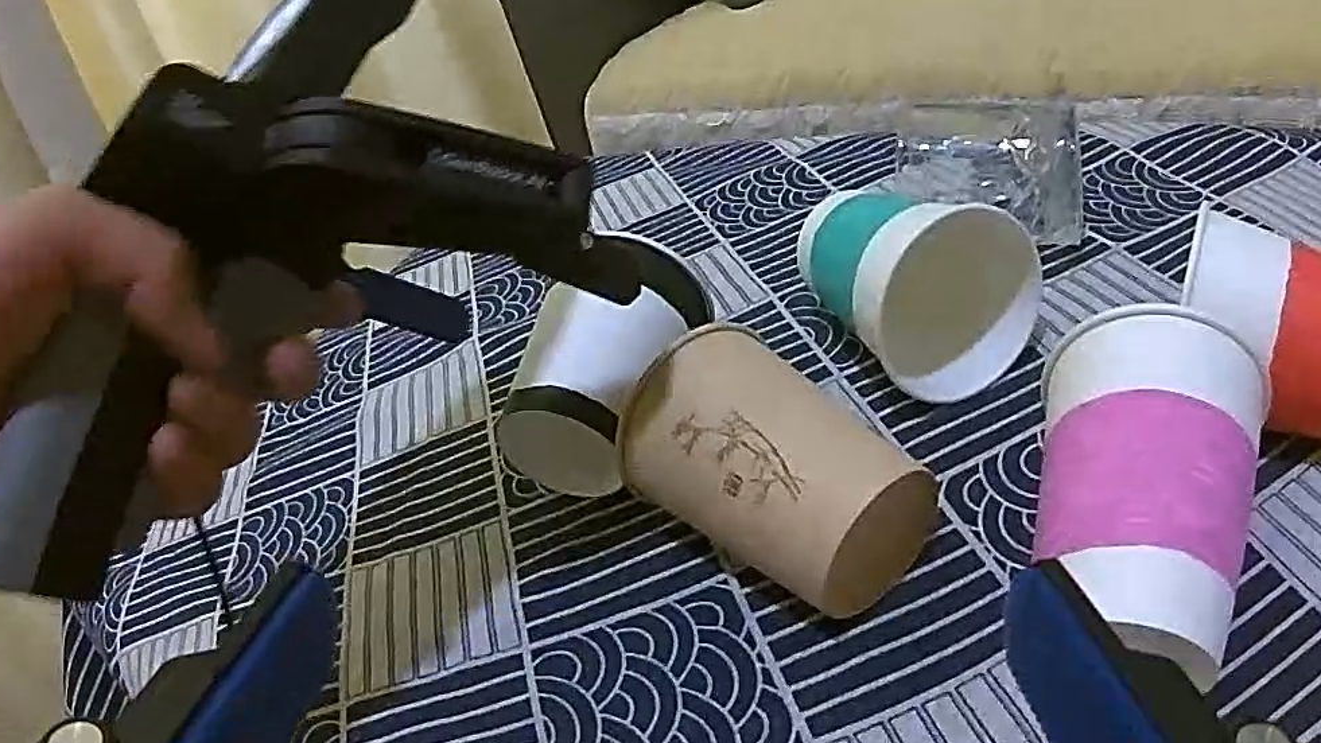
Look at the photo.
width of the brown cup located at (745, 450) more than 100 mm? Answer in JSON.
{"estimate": false}
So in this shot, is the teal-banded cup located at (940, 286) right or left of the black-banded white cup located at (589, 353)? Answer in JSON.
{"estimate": "right"}
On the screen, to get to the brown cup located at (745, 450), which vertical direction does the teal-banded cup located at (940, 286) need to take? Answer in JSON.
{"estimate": "down"}
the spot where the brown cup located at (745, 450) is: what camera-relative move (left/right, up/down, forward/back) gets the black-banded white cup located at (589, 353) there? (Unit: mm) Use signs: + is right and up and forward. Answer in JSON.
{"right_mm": 51, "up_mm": -27, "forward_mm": -71}
